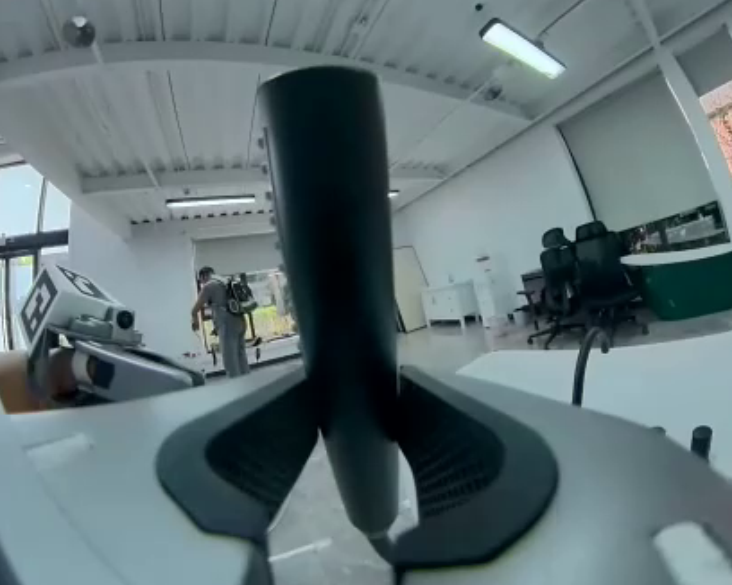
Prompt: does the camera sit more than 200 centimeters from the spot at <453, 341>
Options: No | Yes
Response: Yes

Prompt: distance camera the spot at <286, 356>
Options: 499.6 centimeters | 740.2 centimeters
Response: 499.6 centimeters

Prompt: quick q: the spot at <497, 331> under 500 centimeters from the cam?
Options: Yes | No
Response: Yes

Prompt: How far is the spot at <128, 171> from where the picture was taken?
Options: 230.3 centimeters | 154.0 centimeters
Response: 230.3 centimeters

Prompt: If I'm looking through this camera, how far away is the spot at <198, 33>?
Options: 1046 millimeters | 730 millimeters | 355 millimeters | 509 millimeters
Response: 1046 millimeters

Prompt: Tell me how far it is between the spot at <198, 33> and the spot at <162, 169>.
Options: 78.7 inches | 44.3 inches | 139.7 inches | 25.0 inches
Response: 78.7 inches

